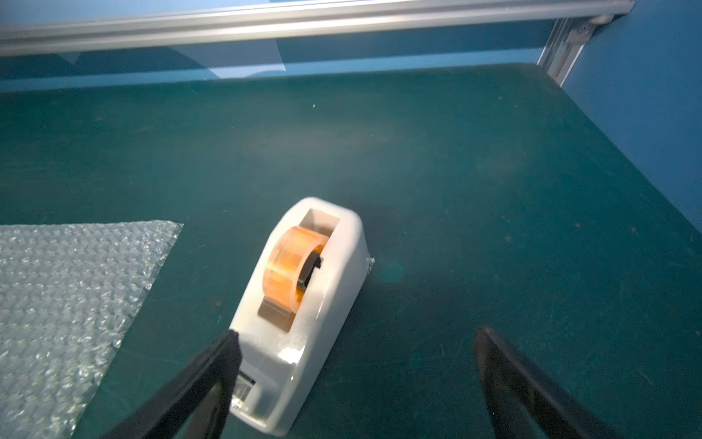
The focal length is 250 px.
<question>How much lateral travel brings the tool tip in line with the white tape dispenser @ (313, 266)? No need to be exact. Spell it out.</question>
<answer>Two centimetres left.</answer>
<question>How far is the bubble wrap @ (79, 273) from where the fingertips are? No need to be exact. Spell it out.</question>
<answer>Twenty-five centimetres.</answer>
<question>How far does the hand have to reach forward to get level with the white tape dispenser? No need to be exact. Spell it out.</question>
<answer>Five centimetres.</answer>
